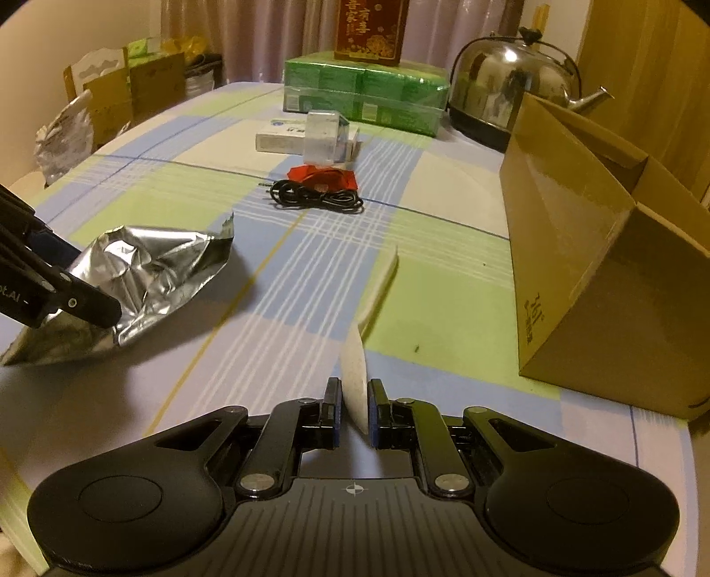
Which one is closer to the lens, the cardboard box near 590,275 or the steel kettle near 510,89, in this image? The cardboard box
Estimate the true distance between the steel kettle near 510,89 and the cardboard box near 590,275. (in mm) About 471 mm
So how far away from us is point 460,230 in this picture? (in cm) About 29.3 cm
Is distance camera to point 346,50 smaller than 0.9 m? Yes
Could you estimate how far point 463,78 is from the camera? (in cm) About 46.0 cm
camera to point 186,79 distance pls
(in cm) About 106.3 cm
